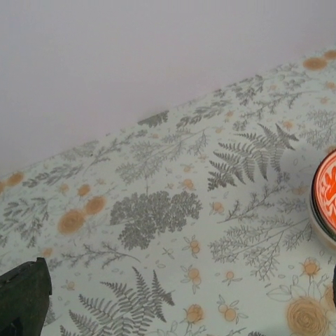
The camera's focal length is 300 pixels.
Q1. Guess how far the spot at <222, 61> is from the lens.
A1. 51.2 centimeters

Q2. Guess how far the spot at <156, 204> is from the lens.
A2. 42.9 centimeters

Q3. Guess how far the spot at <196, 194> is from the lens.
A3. 42.3 centimeters

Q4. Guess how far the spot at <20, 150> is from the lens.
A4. 51.5 centimeters

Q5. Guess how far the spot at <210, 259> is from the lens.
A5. 36.2 centimeters

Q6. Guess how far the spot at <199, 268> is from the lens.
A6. 35.8 centimeters

